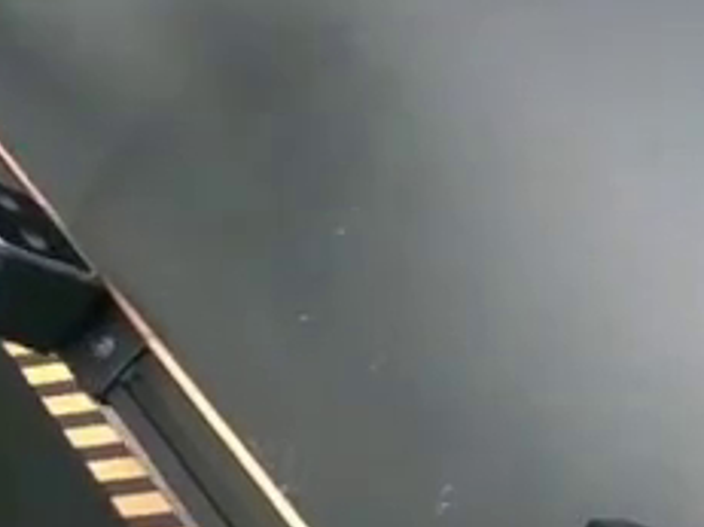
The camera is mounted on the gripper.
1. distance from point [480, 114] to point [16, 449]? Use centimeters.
roughly 120.1 cm
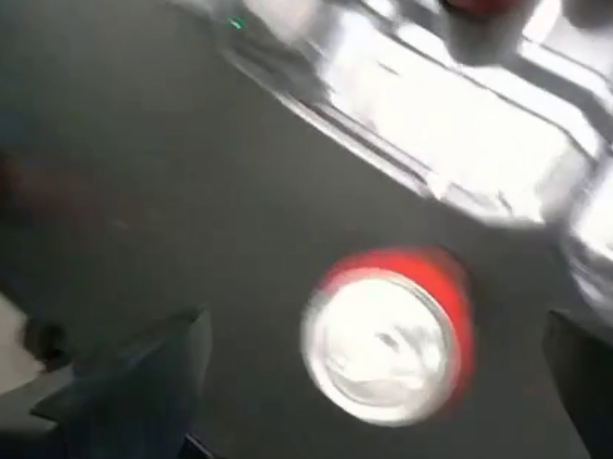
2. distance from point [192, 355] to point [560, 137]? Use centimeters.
roughly 24.3 cm
